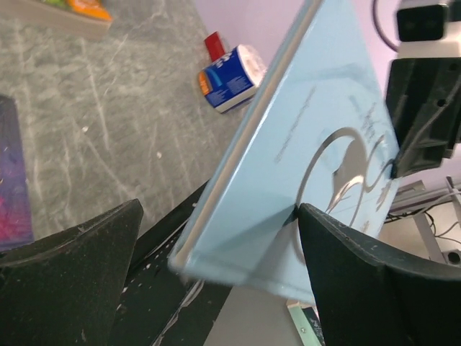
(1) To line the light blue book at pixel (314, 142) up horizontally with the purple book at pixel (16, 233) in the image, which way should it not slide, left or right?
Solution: right
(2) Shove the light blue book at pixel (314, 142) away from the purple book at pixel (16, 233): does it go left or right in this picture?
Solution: right
